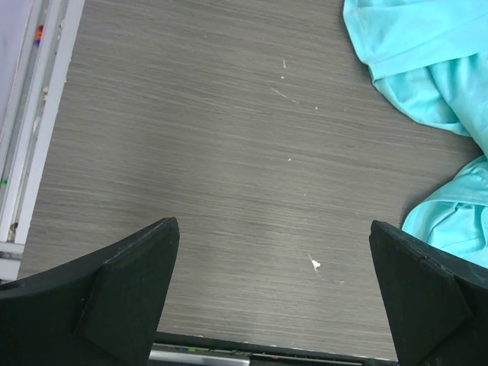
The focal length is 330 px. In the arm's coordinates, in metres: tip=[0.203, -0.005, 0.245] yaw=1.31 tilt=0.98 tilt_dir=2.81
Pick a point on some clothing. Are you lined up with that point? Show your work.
Clothing: at (477, 70)
Spot straight below the gripper: (251, 219)
Offset right in the image ≈ 0.277 m
Offset up in the image ≈ 0.186 m
Image right, in the arm's axes = (cos(yaw), sin(yaw)) = (cos(1.31), sin(1.31)) = (0.258, 0.966)
Image up, in the arm's axes = (-sin(yaw), cos(yaw)) = (-0.966, 0.258)
Move = offset right × image right + offset up × image up = 0.277 × (0.258, 0.966) + 0.186 × (-0.966, 0.258) = (-0.108, 0.316) m
New position = tip + move = (0.203, -0.005) + (-0.108, 0.316) = (0.095, 0.311) m
Length of the move = √((-0.108)² + 0.316²) = 0.334 m
Lined up (within 0.02 m)? 0.334 ≥ 0.02, so no
